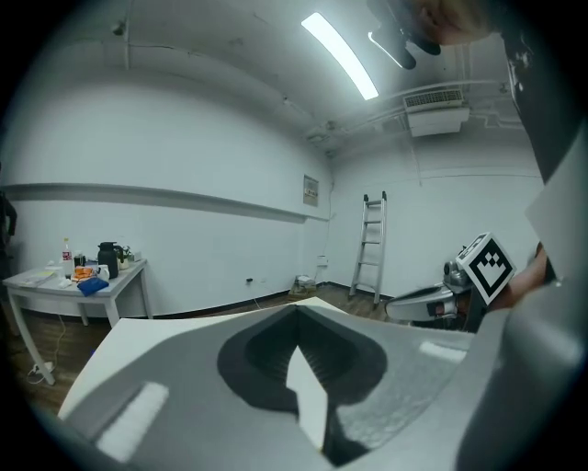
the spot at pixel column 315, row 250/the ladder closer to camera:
ladder
